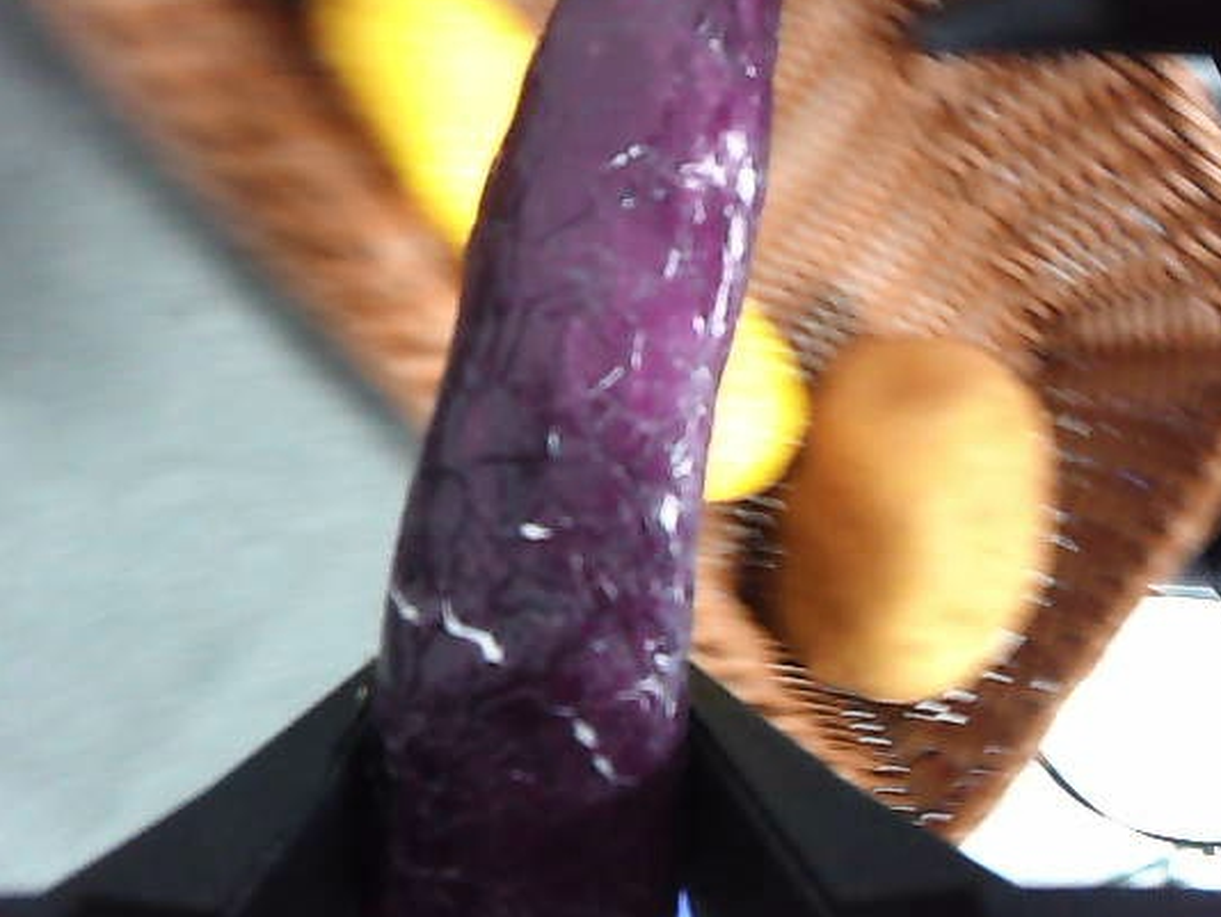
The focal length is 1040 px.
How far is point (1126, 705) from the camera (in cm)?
50.2
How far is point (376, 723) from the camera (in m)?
0.109
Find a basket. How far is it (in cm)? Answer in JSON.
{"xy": [1039, 211], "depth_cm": 30.9}
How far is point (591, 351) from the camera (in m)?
0.099
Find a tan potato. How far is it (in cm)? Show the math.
Location: (915, 524)
Endpoints: (875, 699), (964, 344)
Size in the image = sqrt((964 - 875)^2 + (699 - 344)^2) = 366 px
Actual size ≈ 10.5 cm
Depth = focal length * actual size / size in the image = 1040 * 10.5 / 366 = 29.8 cm
